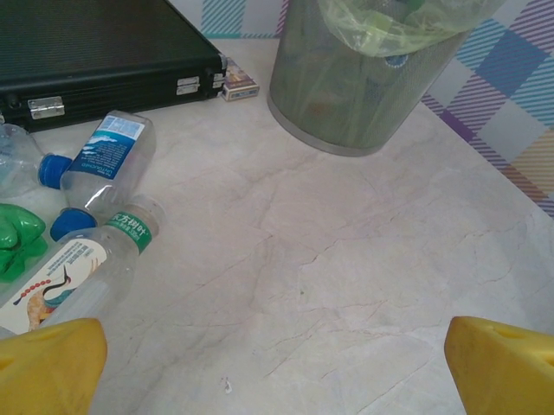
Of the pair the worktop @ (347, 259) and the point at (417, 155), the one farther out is the point at (417, 155).
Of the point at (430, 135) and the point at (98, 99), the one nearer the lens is the point at (98, 99).
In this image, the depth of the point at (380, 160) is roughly 20.7 in.
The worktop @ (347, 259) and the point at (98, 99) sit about 13.5 in from each other.
